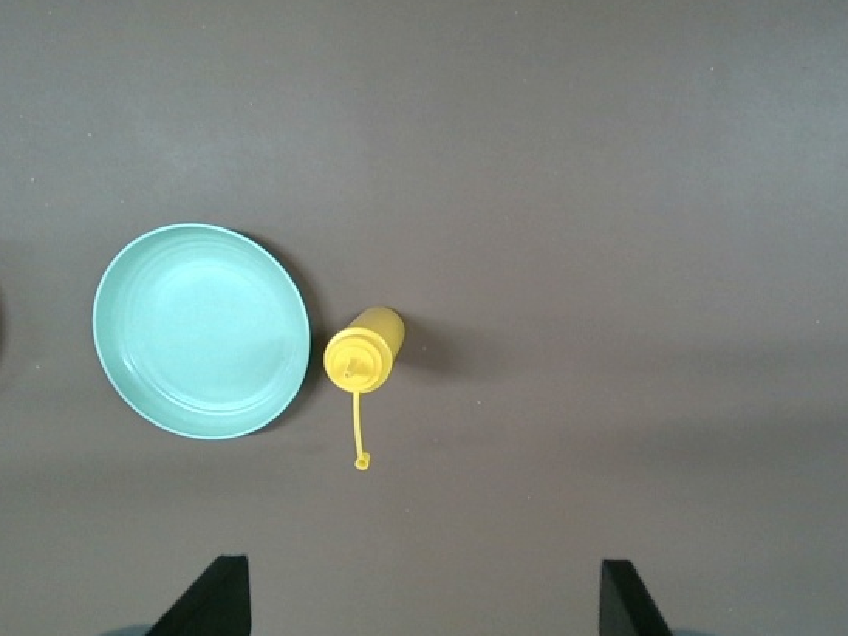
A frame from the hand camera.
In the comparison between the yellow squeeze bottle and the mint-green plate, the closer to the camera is the yellow squeeze bottle.
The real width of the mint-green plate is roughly 197 millimetres.
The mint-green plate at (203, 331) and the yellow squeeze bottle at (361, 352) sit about 228 millimetres from each other.
